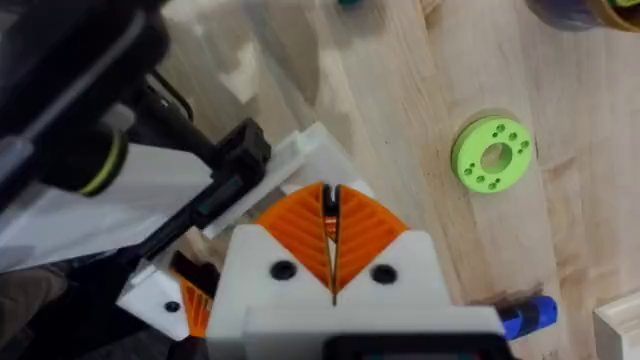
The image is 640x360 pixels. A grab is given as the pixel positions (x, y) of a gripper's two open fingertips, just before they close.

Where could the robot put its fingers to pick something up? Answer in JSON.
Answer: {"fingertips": [[489, 149], [517, 111]]}

